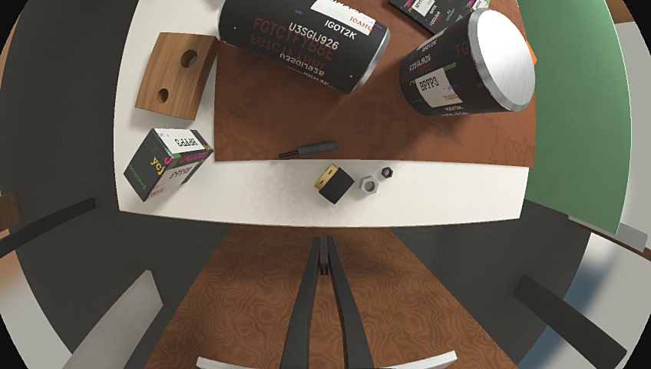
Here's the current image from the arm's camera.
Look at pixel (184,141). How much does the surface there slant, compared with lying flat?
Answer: approximately 90 degrees
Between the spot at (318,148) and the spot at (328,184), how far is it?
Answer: approximately 3.3 cm
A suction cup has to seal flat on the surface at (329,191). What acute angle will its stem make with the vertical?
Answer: approximately 0 degrees
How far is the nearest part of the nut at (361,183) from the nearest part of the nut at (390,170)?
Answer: approximately 0.9 cm
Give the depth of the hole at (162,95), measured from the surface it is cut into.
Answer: approximately 1.3 cm
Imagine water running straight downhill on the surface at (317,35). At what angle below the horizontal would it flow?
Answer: approximately 26 degrees
